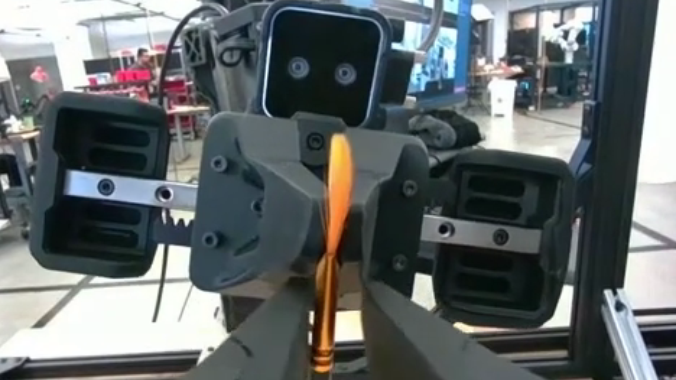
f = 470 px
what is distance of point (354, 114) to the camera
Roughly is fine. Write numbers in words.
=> One hundred ninety-two millimetres
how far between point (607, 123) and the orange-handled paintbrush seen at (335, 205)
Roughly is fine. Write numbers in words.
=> Four hundred forty-two millimetres
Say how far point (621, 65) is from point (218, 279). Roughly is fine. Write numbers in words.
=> Four hundred thirty-nine millimetres
